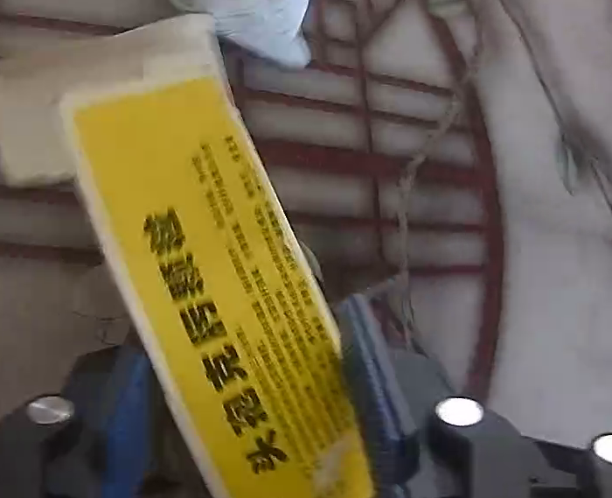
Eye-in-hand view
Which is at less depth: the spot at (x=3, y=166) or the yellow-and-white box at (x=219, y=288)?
the yellow-and-white box at (x=219, y=288)

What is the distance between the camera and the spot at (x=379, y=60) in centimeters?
20.0cm

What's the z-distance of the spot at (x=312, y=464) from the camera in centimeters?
10.6cm

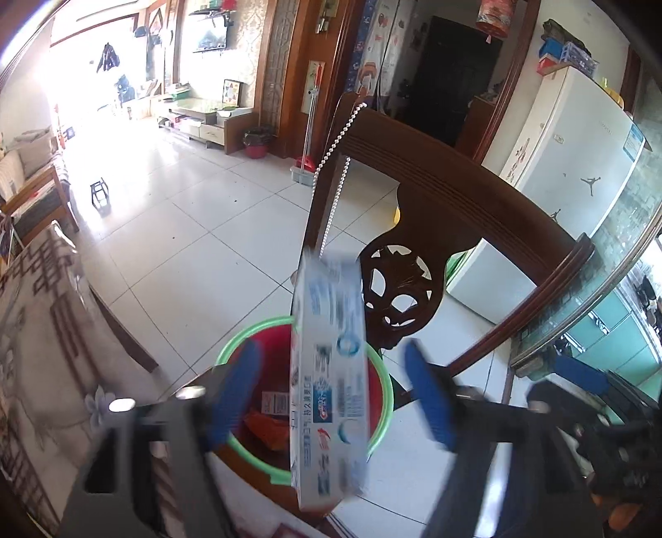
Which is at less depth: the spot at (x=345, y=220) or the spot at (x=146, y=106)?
the spot at (x=345, y=220)

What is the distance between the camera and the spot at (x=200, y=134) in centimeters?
206.9cm

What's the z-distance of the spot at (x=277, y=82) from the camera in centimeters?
165.5cm

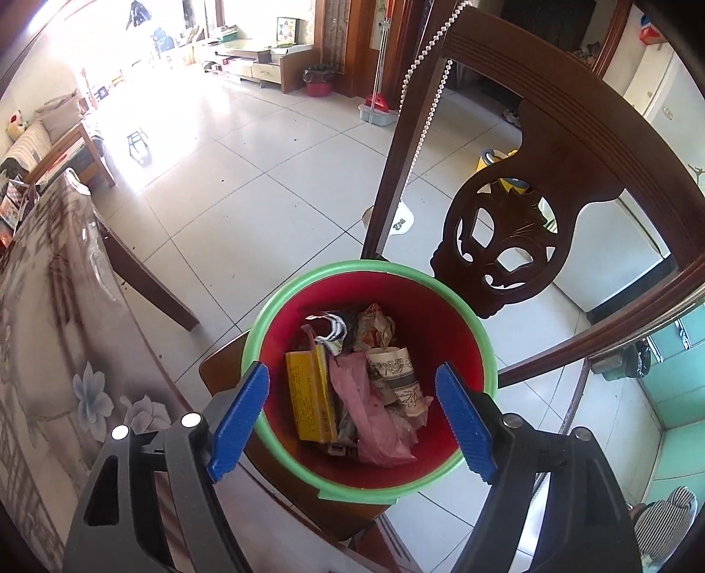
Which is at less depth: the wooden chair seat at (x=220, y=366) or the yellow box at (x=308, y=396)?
the yellow box

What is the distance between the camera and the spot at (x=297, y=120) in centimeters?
153.0cm

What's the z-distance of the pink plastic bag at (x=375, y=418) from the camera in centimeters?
26.7cm

